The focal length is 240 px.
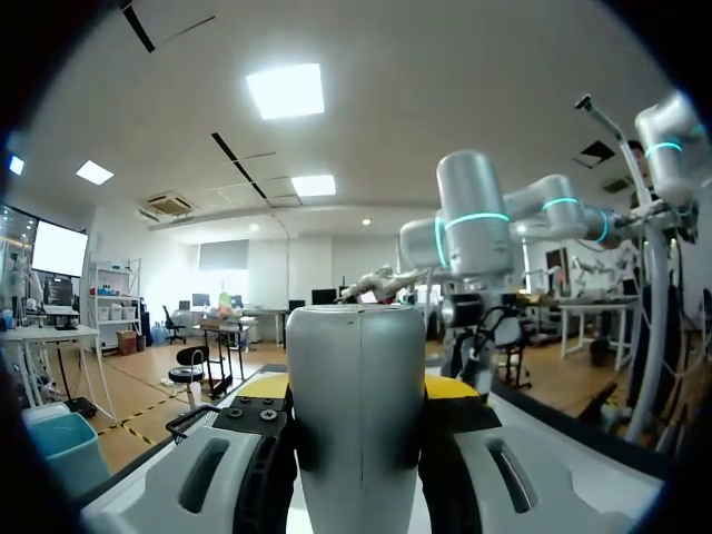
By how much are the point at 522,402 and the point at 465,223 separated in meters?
0.379

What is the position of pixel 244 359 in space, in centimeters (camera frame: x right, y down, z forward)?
(-187.0, 135.2, 326.1)

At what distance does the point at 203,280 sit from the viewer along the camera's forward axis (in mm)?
4593

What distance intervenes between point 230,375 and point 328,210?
10.099ft

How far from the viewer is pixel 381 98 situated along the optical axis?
5.305ft

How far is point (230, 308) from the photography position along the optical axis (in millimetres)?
2045

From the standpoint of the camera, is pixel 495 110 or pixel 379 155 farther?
pixel 379 155

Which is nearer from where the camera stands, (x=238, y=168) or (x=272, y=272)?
(x=238, y=168)

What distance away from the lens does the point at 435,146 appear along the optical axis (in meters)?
2.331

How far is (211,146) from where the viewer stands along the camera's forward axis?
190.0 centimetres

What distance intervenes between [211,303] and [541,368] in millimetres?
6117

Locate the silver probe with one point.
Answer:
[356, 379]

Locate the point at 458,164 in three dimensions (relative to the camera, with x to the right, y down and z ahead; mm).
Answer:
(141, -161, 293)

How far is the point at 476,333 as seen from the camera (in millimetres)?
264

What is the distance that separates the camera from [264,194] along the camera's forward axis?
3.342 metres

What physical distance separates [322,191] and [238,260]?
2682mm

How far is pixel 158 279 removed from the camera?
3.715m
